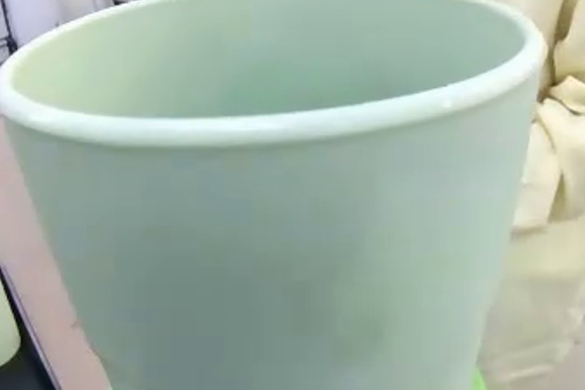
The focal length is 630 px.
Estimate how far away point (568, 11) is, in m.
0.528
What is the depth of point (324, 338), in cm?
7.5
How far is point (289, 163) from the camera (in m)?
0.062
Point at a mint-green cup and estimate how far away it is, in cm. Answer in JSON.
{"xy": [274, 167], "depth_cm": 6.2}
